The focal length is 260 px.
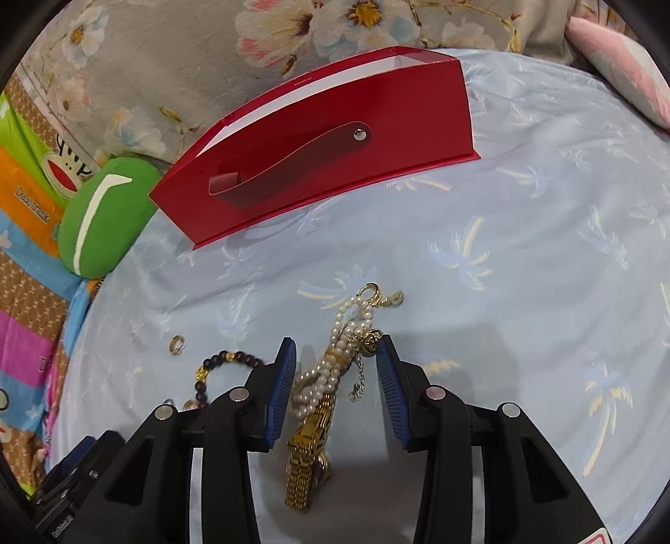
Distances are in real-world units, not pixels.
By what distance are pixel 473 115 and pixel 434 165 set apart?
0.404 ft

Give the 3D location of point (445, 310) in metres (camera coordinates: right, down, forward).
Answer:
(0.056, 0.015, 0.124)

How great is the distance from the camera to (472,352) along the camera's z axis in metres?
0.106

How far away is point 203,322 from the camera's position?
0.627ft

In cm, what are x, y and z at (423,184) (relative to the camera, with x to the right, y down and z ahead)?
(6.9, -7.8, 19.0)

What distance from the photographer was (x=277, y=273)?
0.189 m

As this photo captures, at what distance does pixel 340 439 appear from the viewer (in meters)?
0.106

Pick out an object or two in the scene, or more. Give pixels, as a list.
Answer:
- pink pillow [627, 63]
- pearl strand [335, 356]

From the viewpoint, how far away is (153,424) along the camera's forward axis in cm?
5.4

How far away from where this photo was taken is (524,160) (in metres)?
0.159

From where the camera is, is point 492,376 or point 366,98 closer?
point 492,376

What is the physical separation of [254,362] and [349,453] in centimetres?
7.7

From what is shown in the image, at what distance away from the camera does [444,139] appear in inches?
7.03

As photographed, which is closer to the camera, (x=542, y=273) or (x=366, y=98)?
(x=542, y=273)

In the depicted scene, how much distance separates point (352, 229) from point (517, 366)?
0.463 feet

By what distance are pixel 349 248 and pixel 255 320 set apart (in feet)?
0.267

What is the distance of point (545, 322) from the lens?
0.316 ft
